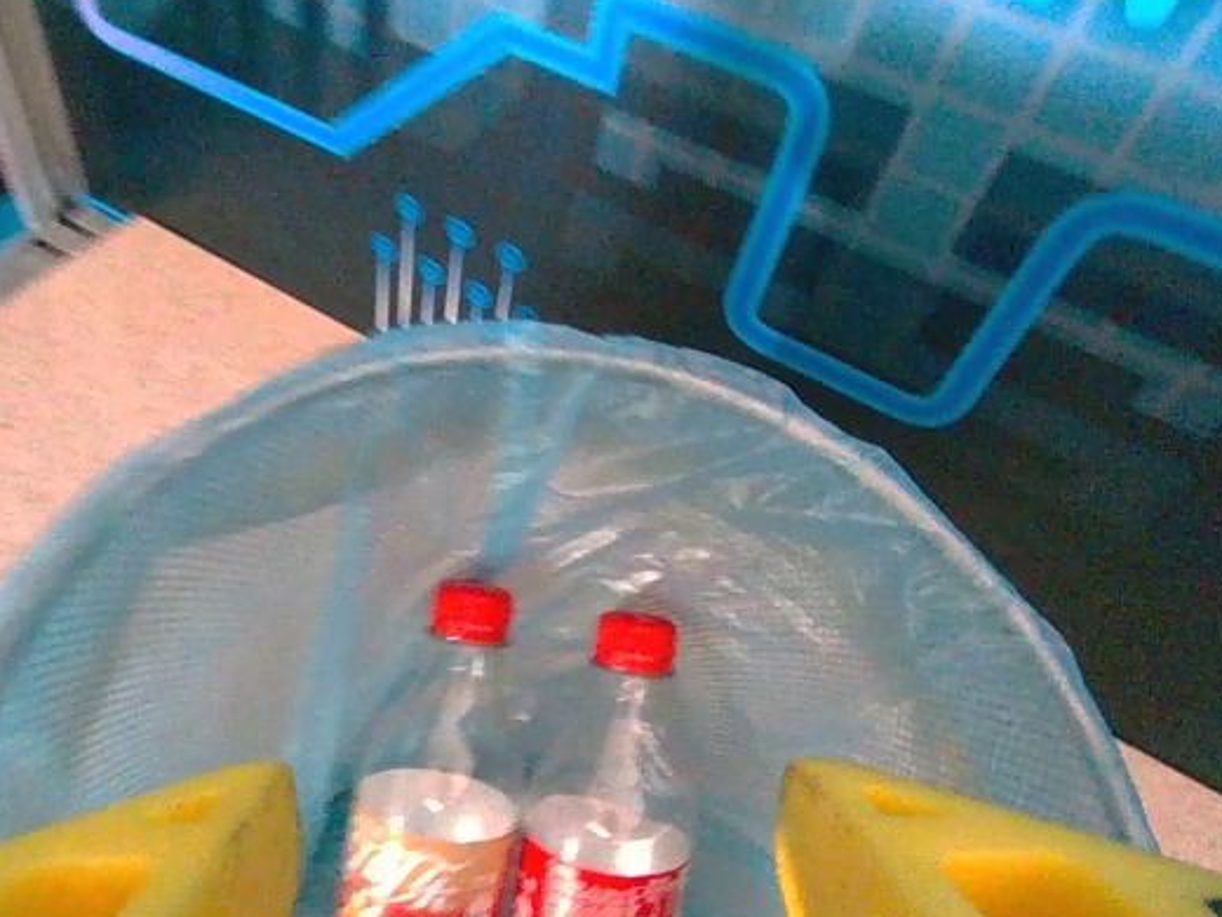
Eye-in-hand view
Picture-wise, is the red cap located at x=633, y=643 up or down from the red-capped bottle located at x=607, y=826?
Up
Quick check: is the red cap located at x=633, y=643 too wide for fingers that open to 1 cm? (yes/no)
Yes
